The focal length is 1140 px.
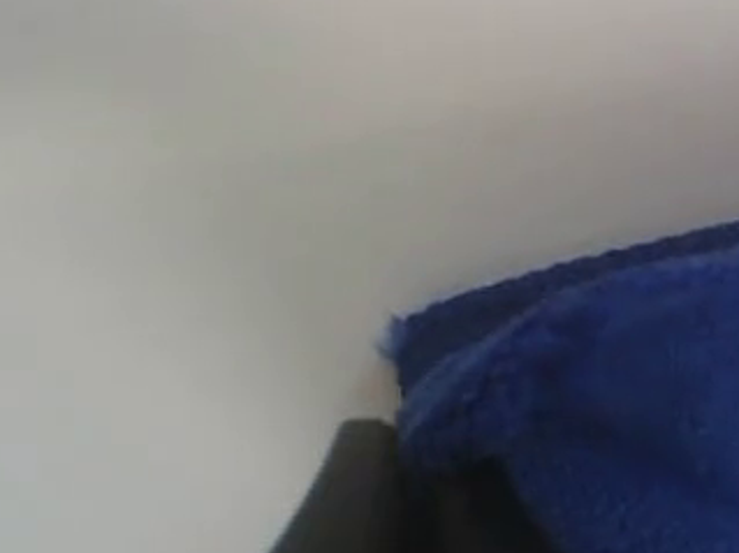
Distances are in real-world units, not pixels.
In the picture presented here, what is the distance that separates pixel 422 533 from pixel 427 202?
111mm

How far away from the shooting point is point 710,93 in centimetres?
19.7

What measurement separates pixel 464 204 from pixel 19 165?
9.0 cm

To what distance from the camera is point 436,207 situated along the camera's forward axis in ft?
0.678

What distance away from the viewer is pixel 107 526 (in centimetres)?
21.6

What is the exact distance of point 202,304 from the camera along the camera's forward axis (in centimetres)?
21.6

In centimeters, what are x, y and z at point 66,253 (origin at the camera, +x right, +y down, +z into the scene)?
(-5.9, -0.5, 22.4)

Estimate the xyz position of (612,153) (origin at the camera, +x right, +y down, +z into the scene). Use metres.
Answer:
(0.043, -0.022, 0.200)

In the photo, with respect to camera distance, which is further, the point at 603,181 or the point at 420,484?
the point at 603,181

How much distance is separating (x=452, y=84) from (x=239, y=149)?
43 millimetres

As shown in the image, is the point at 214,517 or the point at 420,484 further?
the point at 214,517

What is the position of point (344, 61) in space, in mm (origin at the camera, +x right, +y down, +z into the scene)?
(-5, -41, 215)

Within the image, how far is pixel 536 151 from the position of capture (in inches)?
8.01

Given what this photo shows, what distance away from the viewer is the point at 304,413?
0.209m

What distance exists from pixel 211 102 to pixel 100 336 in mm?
49

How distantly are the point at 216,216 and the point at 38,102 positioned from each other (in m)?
0.046

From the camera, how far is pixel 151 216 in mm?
221

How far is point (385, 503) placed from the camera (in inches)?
3.91

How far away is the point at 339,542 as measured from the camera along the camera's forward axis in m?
0.092

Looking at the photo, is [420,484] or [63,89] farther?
[63,89]

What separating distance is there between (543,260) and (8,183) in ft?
0.352
